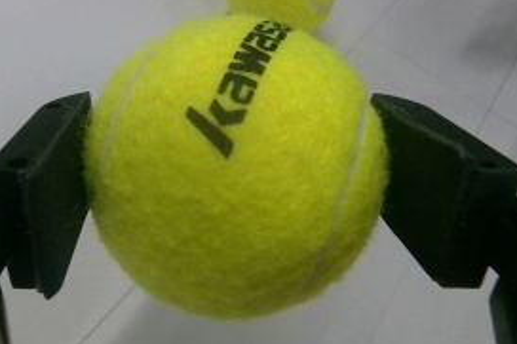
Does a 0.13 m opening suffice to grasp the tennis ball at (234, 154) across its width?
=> yes
